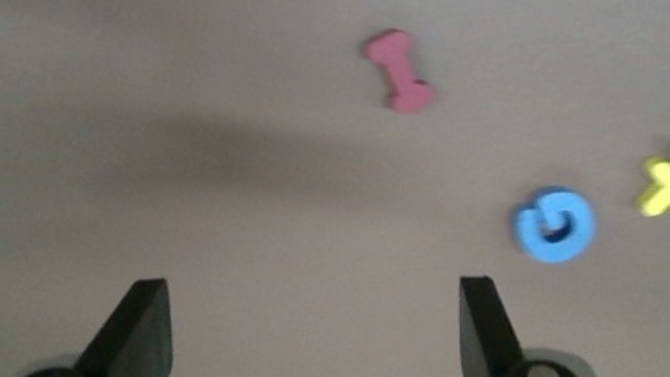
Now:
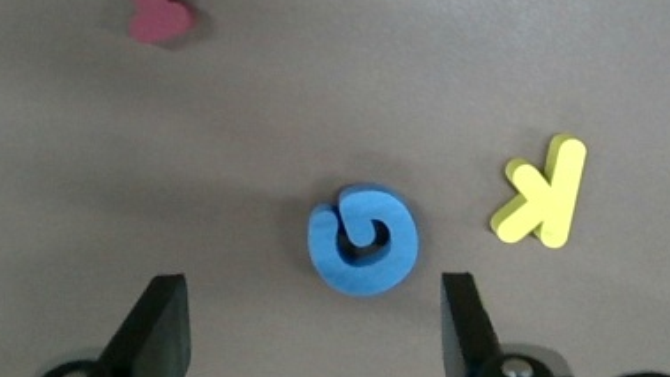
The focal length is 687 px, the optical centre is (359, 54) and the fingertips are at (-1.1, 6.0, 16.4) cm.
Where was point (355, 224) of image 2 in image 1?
[548, 215]
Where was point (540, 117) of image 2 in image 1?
[666, 126]
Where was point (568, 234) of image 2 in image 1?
out of view
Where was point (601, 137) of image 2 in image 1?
out of view
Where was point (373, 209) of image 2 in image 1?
[560, 204]
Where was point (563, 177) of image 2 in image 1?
out of view
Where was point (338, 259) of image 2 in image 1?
[540, 240]
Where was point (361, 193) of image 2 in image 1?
[551, 194]
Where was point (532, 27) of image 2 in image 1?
[657, 64]
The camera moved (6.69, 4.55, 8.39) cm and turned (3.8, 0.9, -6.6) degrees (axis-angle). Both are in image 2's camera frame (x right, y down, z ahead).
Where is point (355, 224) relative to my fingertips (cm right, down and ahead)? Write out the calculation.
In image 1: (548, 215)
Lens distortion: small
Without the rotation = (548, 215) rotated by (-3.8, -0.9, 6.6) degrees = (517, 284)
Shift in x = 517 - 355 = 162 px
Pixels from centre = 517 - 359 = 158 px
Depth = (focal length × move right - pixels from centre × move ahead) / shift = (687 × 6.69 - 158 × 8.39) / 162 = (4596.03 - 1325.62) / 162 = 3270.41 / 162 = 20.2 cm
Right of the camera = (x - centre x) × depth / focal length = (355 - 359) × 20.2 / 687 = -0.1 cm
Down from the camera = (y - centre y) × depth / focal length = (224 - 54) × 20.2 / 687 = 5.0 cm
Offset = (right, down, depth) - fingertips = (-0.1, 5.0, 20.2) - (-1.1, 6.0, 16.4) = (1.0, -1.0, 3.8) cm
Between the fingers? no
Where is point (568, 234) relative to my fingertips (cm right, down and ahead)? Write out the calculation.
In image 1: out of view, so can't triangulate
Depth ≈ 20.8 cm
Right of the camera = (x - centre x) × depth / focal length = (568 - 359) × 20.8 / 687 = 6.3 cm
Down from the camera = (y - centre y) × depth / focal length = (234 - 54) × 20.8 / 687 = 5.4 cm
Offset = (right, down, depth) - fingertips = (6.3, 5.4, 20.8) - (-1.1, 6.0, 16.4) = (7.4, -0.6, 4.4) cm
Between the fingers? no
